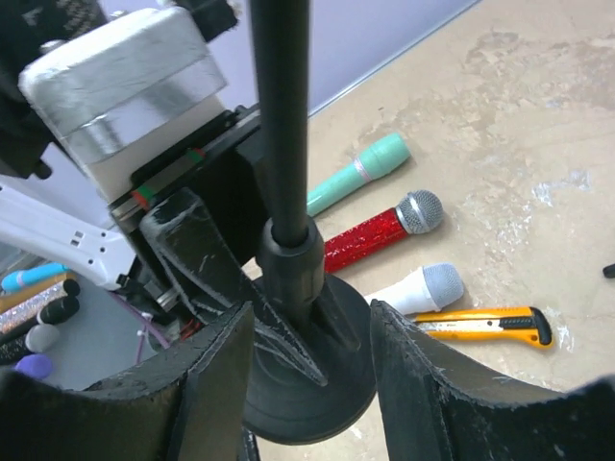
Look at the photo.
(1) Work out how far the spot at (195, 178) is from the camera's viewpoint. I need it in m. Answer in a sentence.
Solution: The distance from the camera to the spot at (195, 178) is 0.157 m.
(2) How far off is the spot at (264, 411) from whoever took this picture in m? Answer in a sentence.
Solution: From the viewpoint of this photo, the spot at (264, 411) is 0.238 m away.
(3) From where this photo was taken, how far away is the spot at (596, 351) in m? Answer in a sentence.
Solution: The distance from the camera to the spot at (596, 351) is 0.359 m.
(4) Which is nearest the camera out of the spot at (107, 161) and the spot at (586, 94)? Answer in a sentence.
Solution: Comparing how far the spot at (107, 161) and the spot at (586, 94) are from the camera, the nearer is the spot at (107, 161).
